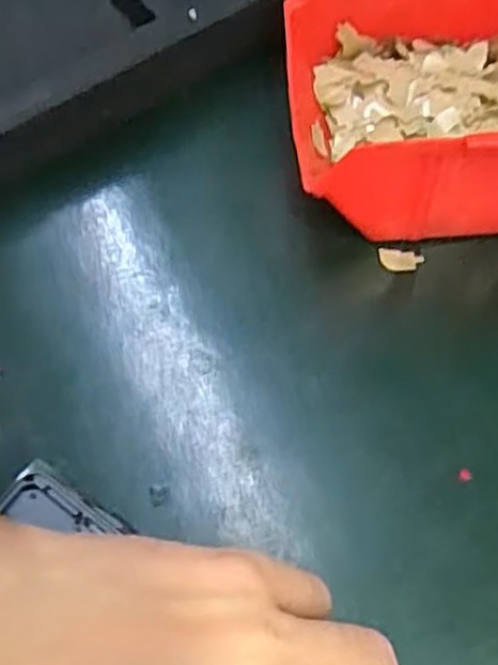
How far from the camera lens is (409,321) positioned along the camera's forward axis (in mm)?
332

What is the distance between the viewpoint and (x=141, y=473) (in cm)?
29.8

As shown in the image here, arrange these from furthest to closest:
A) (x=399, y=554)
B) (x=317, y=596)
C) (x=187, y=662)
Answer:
(x=399, y=554) > (x=317, y=596) > (x=187, y=662)

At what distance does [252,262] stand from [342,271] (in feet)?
0.135

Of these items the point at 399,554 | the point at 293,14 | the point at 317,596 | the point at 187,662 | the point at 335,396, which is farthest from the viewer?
the point at 293,14

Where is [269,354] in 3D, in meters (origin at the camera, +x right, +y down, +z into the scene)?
(0.009, 0.010, 0.326)

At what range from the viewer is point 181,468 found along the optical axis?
297mm

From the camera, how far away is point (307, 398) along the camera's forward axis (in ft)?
1.032

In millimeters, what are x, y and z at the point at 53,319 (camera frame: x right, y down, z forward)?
(-85, -5, 332)

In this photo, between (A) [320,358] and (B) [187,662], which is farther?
(A) [320,358]

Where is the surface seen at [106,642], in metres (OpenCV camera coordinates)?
(-0.034, 0.074, 0.175)

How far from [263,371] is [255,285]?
4.4cm

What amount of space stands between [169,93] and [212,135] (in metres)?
0.031

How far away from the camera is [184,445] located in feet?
0.990

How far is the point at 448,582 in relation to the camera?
270mm

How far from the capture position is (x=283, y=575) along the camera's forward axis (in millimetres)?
207

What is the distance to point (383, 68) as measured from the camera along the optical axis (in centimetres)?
36.8

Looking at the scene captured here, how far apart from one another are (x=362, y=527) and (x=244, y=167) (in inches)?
7.24

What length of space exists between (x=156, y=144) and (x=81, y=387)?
135mm

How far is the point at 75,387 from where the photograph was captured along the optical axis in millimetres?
318

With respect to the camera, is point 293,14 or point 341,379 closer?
point 341,379

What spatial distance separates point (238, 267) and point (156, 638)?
0.200 meters

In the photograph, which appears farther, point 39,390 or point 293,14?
point 293,14
